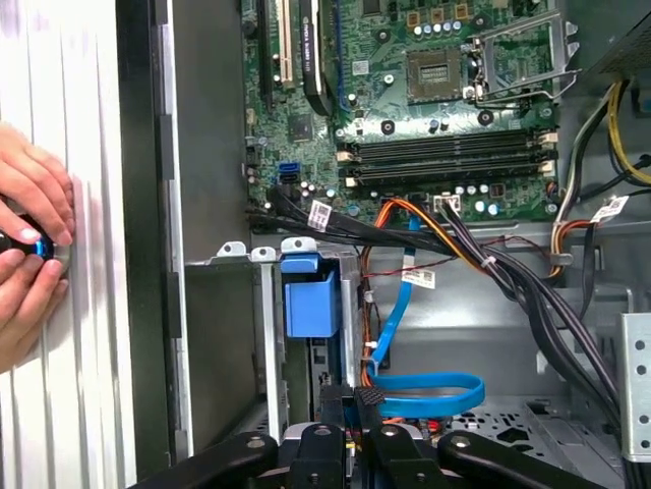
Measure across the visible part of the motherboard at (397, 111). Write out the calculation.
Actual size ≈ 24.4 cm
Endpoints: (246, 111), (554, 111)
Apparent size = 554 − 246 = 308 px
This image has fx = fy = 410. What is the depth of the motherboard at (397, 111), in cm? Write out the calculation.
Depth = focal length × actual size ÷ apparent size = 410 × 24.4 ÷ 308 = 32.5 cm
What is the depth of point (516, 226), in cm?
31.4
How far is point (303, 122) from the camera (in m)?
0.339
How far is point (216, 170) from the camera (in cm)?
27.9
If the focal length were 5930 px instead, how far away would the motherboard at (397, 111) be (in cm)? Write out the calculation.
Depth = focal length × actual size ÷ apparent size = 5930 × 24.4 ÷ 308 = 469.8 cm
